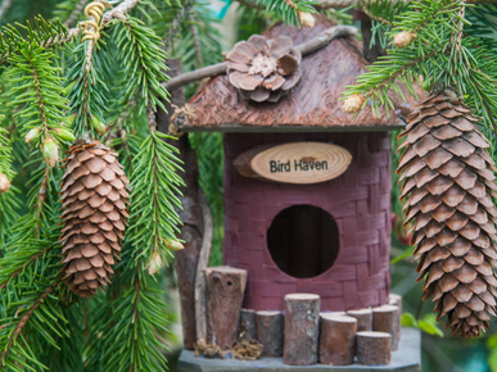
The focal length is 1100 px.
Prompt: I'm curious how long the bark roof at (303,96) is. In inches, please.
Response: 5.1

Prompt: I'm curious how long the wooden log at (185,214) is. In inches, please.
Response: 7.0

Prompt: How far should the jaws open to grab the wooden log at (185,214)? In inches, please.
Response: 0.6

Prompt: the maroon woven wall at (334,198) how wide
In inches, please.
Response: 4.0

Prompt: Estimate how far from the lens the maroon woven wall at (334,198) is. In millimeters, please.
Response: 670

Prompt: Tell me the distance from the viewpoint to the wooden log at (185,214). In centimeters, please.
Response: 68.4

